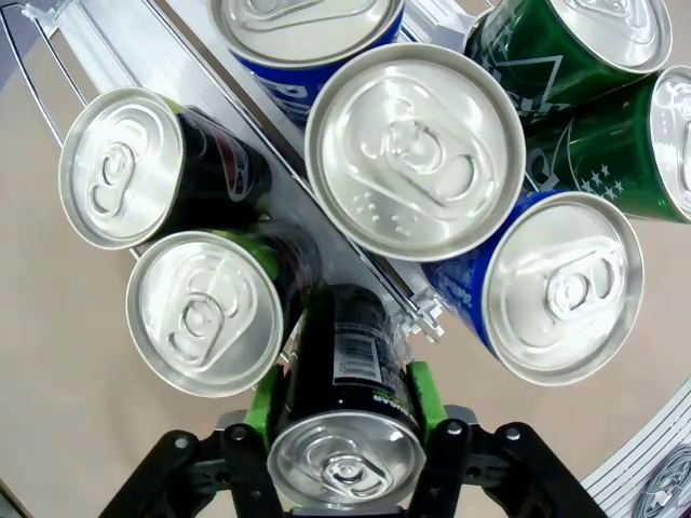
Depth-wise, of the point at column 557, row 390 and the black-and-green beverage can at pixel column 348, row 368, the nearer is the black-and-green beverage can at pixel column 348, row 368.
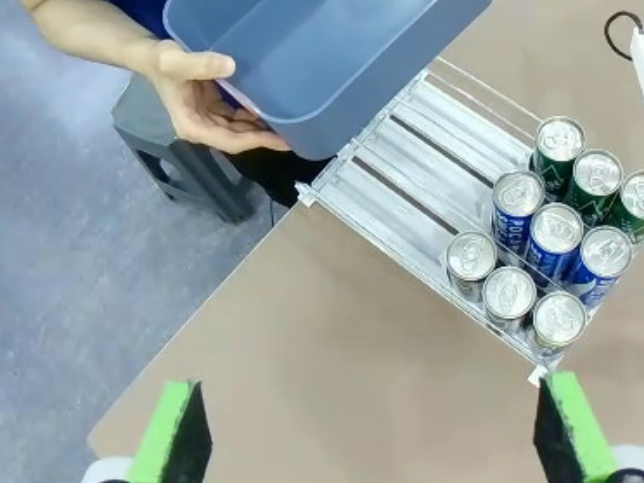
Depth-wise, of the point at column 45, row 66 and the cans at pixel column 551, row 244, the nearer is the cans at pixel column 551, row 244.
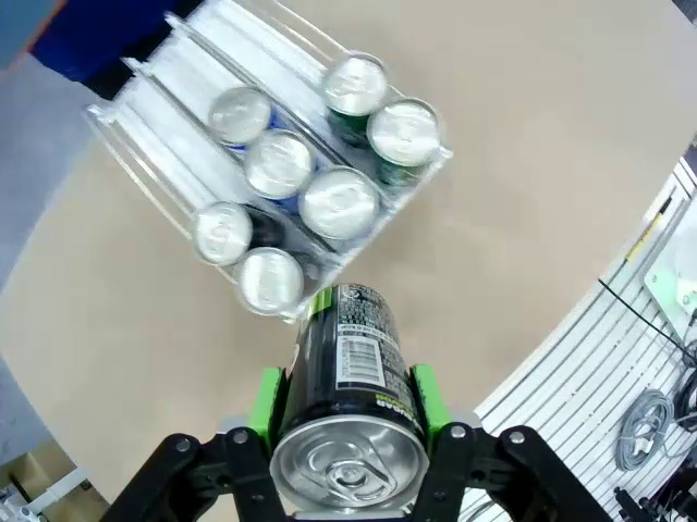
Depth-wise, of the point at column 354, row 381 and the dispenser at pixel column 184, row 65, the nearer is the point at column 354, row 381.
